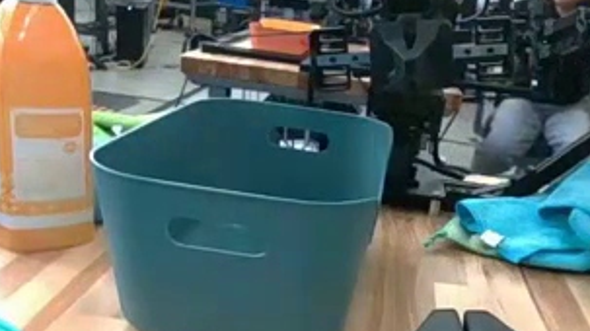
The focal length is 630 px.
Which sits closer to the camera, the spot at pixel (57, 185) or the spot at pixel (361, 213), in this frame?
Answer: The spot at pixel (361, 213).
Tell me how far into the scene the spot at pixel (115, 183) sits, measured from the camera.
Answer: 0.393 m.
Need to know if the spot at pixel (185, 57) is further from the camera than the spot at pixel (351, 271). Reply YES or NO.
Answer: YES.
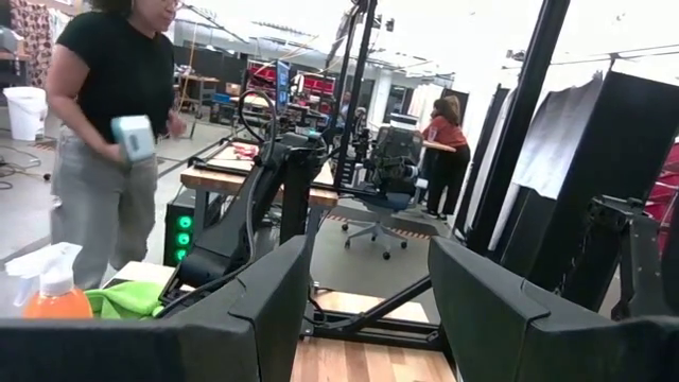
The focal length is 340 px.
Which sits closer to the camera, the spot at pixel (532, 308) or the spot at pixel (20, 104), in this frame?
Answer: The spot at pixel (532, 308).
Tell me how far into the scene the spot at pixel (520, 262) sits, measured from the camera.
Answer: 2.604 m.
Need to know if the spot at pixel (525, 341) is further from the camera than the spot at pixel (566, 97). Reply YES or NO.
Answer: NO.
